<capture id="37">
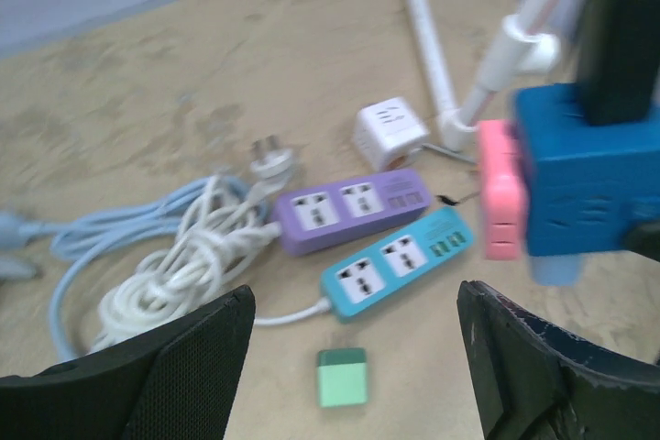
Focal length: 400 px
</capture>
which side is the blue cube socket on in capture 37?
Right.
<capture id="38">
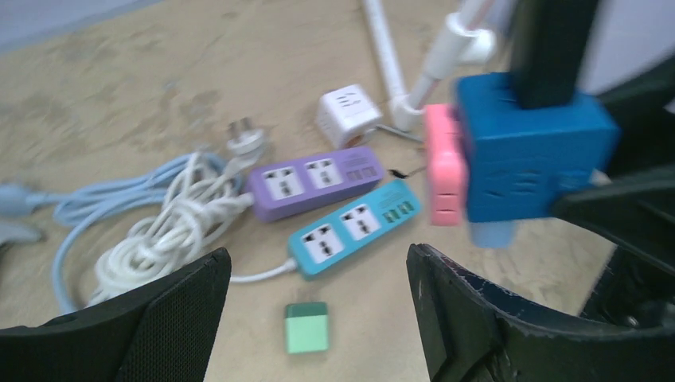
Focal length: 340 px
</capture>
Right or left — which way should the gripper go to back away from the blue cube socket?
Left.
